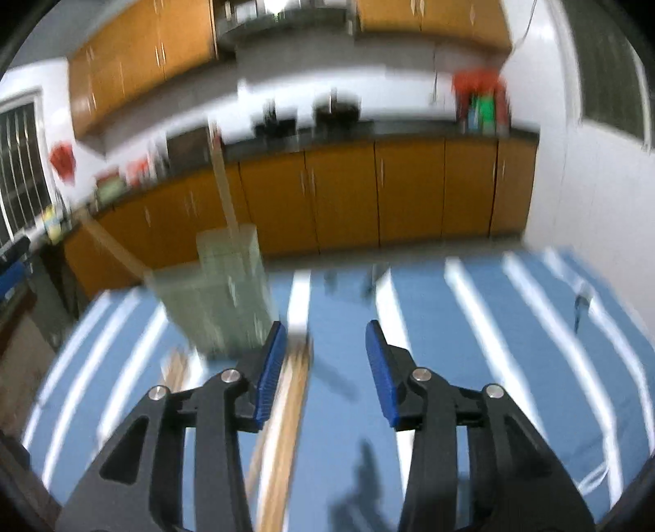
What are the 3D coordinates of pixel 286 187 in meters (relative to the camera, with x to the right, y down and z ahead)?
(-0.223, -0.451, 1.374)

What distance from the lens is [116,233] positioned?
1.438 m

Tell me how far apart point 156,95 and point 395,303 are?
231.0cm

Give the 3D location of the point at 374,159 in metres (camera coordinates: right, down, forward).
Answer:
(0.268, -0.591, 1.280)

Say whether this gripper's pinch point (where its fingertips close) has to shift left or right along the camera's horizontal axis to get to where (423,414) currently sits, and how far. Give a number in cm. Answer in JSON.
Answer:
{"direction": "right", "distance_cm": 2.8}

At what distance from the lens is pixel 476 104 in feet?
4.366

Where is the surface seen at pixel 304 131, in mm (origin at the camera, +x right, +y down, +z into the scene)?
(-142, -909, 1511)

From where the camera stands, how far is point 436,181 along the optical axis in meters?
1.330

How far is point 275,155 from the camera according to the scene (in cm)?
127.0

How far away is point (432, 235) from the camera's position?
153.7 centimetres

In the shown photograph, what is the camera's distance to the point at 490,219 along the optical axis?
1445 mm

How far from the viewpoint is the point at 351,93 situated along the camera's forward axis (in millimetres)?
1526

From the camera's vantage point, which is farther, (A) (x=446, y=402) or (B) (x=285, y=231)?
(B) (x=285, y=231)

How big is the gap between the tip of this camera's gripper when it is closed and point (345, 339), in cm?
21.0

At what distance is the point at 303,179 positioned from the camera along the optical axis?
135.2cm

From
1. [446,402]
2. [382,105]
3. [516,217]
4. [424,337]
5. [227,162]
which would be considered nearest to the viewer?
[446,402]

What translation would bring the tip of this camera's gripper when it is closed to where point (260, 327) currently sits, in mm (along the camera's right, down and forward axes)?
(-77, 34, 151)

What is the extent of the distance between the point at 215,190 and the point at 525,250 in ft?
7.114

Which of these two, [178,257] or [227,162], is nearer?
[227,162]

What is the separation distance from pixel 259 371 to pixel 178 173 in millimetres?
1724

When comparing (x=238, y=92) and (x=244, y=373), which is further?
(x=238, y=92)

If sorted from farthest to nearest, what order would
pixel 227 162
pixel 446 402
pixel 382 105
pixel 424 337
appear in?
pixel 382 105 → pixel 227 162 → pixel 424 337 → pixel 446 402

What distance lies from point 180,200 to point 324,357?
1.538m

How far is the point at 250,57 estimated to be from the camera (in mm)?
1344

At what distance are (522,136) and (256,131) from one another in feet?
6.155

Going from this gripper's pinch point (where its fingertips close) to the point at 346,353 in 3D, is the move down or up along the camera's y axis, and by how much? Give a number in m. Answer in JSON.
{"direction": "down", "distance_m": 0.074}

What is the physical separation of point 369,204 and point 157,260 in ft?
5.297
